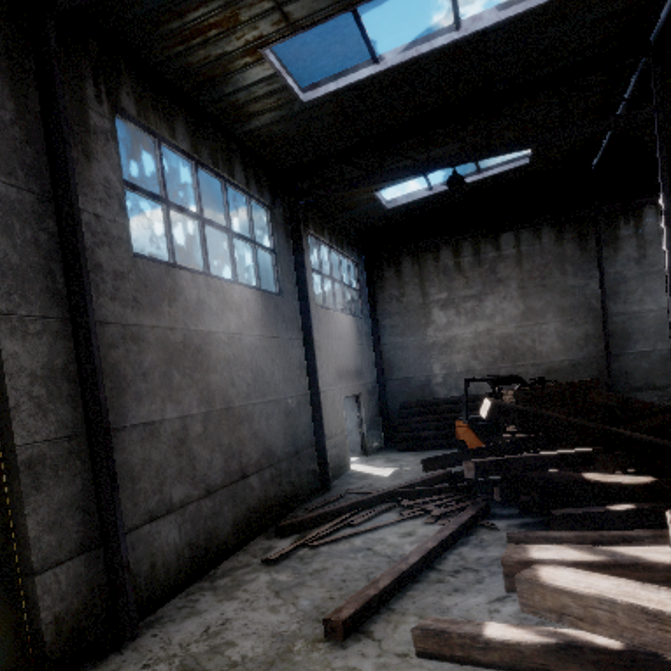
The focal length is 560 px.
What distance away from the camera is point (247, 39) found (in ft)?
30.1

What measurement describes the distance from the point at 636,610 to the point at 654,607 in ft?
0.26

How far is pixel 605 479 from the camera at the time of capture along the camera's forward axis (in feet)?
26.6

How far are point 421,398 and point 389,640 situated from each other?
16.0 m

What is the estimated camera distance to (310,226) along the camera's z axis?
52.6ft

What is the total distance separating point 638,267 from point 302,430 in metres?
13.3

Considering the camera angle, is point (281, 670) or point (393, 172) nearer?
point (281, 670)

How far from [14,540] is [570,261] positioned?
62.9 feet

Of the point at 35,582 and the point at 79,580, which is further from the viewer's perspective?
the point at 79,580

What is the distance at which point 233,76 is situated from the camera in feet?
32.8

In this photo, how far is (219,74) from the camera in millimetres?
9850

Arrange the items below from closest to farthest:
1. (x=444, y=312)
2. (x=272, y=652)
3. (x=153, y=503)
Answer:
(x=272, y=652), (x=153, y=503), (x=444, y=312)

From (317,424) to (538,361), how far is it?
9998 millimetres

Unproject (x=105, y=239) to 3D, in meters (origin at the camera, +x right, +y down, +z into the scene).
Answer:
(-2.97, -1.19, 7.35)

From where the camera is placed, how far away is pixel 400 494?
11775mm

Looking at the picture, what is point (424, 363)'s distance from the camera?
2139 cm

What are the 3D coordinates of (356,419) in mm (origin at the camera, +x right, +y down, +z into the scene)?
(701, 2980, 19099)

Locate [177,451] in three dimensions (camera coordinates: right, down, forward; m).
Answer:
(-2.35, 1.74, 8.07)

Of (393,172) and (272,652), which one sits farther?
(393,172)

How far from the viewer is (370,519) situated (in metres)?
10.6

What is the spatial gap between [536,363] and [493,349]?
1578mm

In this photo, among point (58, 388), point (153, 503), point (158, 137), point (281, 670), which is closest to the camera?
point (281, 670)

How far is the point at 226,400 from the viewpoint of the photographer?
979 centimetres
